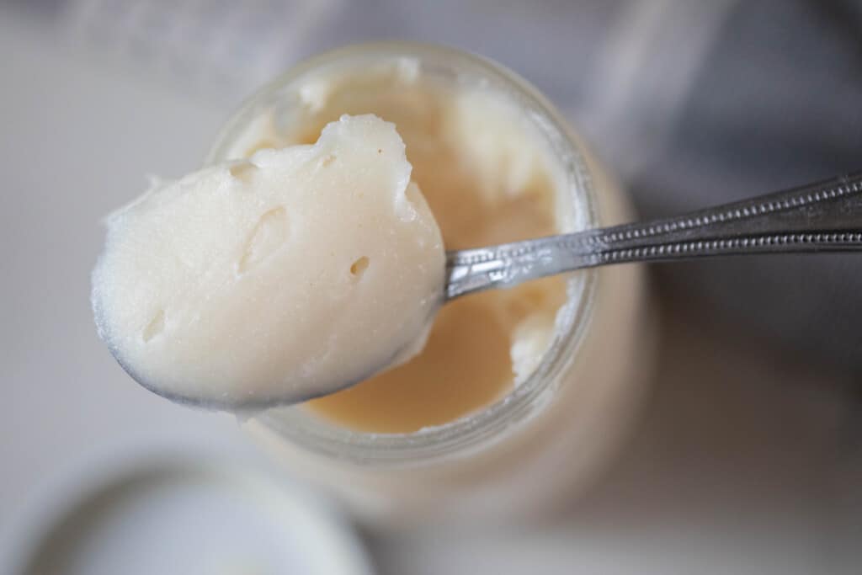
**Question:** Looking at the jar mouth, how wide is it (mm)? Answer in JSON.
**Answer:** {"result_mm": 67}

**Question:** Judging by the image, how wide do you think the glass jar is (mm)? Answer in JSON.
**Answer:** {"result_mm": 71}

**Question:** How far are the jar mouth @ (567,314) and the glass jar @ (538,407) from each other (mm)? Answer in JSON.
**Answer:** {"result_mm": 16}

